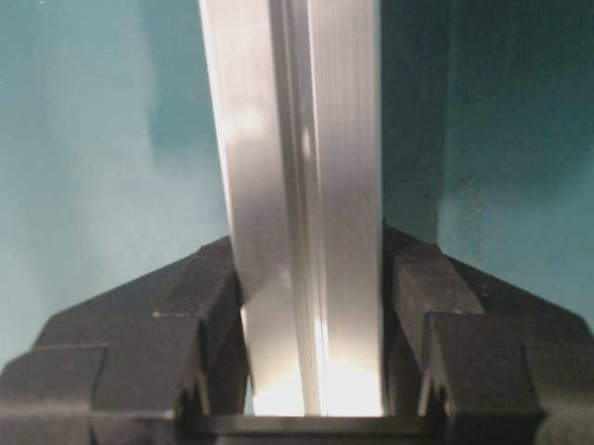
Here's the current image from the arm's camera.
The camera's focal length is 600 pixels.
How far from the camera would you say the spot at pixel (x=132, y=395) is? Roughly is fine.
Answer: 73 mm
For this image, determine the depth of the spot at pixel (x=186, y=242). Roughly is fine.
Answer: 165 mm
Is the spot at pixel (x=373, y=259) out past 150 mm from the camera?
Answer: nope
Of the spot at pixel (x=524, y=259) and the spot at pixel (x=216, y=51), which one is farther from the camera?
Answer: the spot at pixel (x=524, y=259)
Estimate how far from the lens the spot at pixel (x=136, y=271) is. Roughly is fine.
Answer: 170 mm
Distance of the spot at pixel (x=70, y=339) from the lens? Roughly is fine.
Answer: 85 mm
